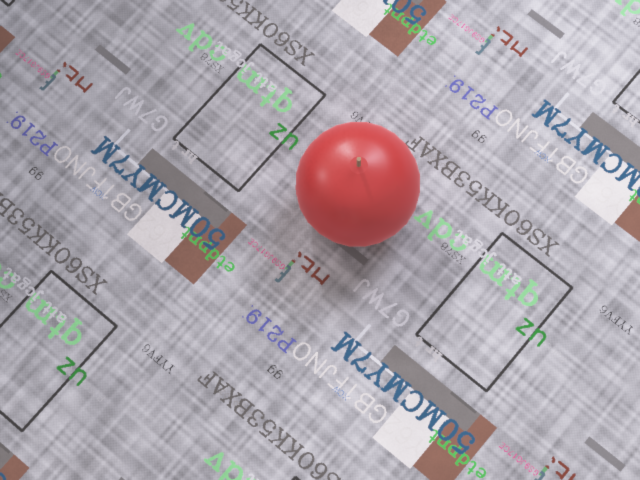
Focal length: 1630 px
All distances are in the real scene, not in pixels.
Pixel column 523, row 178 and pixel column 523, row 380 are 123 millimetres apart.
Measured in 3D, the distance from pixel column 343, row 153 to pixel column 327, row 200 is 28 millimetres.
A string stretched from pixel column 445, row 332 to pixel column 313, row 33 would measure 204 millimetres.
